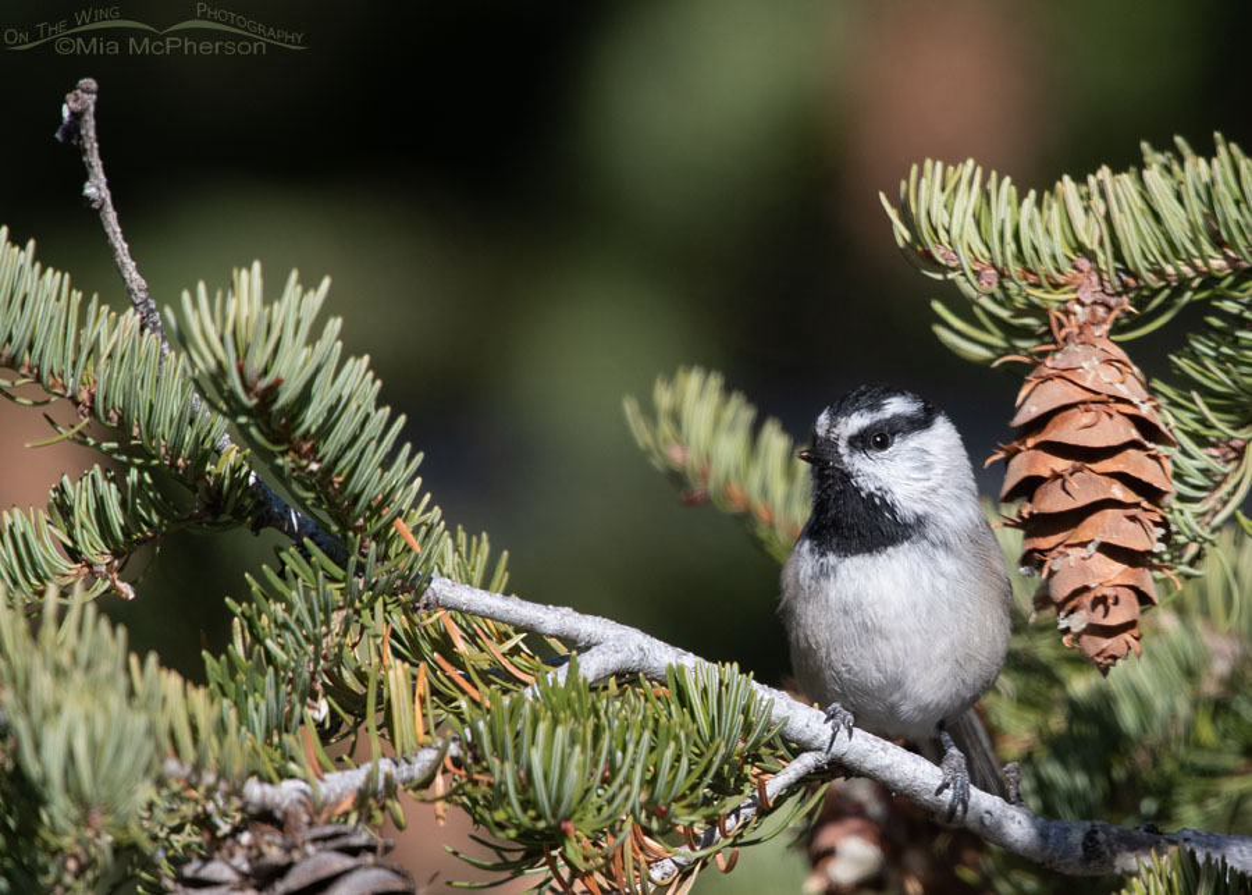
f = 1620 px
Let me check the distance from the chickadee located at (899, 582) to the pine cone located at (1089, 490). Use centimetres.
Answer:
9.0 centimetres
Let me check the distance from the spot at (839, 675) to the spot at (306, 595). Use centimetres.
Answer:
16.1 centimetres
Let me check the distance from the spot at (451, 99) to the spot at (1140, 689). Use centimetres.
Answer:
24.4 centimetres
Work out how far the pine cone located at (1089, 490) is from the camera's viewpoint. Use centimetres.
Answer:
27.4 centimetres
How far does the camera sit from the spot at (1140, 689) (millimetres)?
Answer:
328 millimetres
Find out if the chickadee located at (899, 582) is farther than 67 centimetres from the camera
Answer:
no
